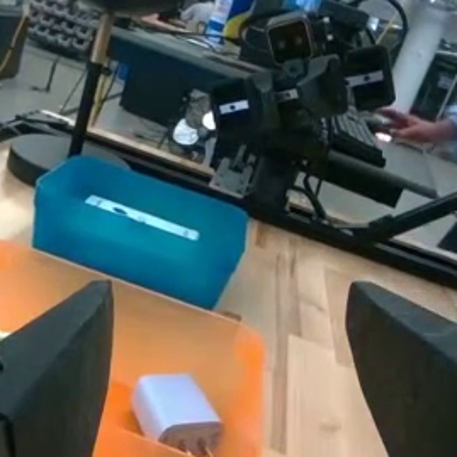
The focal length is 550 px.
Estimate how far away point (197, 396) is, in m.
0.31
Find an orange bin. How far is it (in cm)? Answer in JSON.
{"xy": [5, 281], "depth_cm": 34.6}
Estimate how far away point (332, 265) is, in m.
0.63
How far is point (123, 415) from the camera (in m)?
0.31
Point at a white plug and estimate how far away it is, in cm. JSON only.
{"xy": [172, 408], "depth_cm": 29.9}
